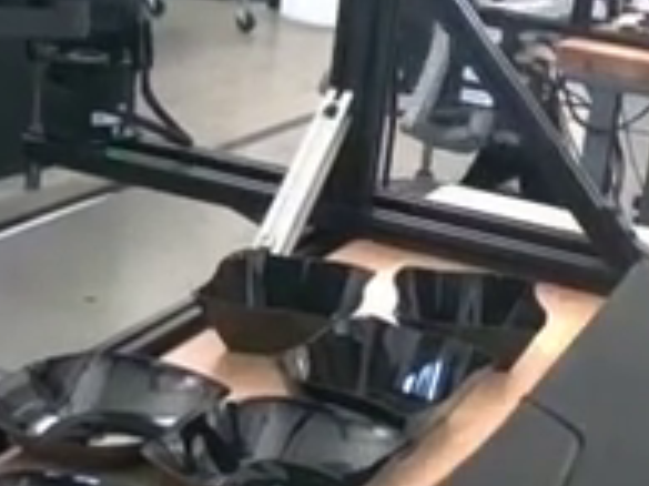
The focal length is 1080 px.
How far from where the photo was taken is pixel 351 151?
767 millimetres

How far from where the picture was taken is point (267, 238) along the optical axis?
0.705 m

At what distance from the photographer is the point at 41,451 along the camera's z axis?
1.501 feet

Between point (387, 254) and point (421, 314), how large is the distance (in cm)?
13.4

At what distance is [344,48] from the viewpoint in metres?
0.751

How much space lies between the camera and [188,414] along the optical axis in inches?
18.53

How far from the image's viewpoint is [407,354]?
561mm

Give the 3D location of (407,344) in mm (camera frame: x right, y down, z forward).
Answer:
(44, 50, 564)

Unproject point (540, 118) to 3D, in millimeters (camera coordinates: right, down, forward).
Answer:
(145, -84, 726)

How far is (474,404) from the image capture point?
56.7 cm

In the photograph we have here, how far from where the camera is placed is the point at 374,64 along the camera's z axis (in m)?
0.746

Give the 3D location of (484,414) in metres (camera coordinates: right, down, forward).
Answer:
(0.082, 0.086, 0.558)

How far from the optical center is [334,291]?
2.060 feet

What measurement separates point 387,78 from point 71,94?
243 mm
